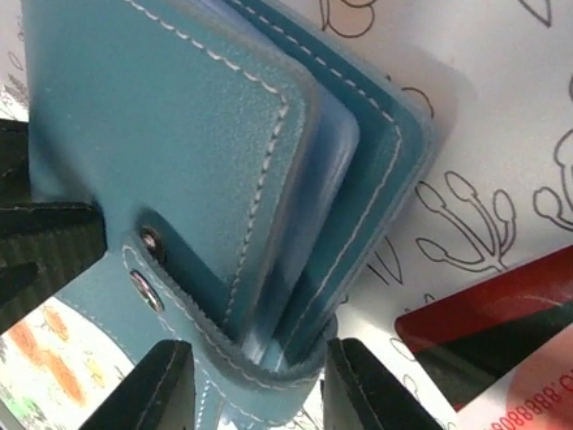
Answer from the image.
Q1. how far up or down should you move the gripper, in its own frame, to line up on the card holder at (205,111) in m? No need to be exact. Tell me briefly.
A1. Looks like 0.05 m up.

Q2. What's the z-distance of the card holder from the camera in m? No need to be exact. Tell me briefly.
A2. 0.08 m.

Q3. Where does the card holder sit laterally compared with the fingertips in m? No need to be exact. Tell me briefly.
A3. Maybe 0.01 m to the left.

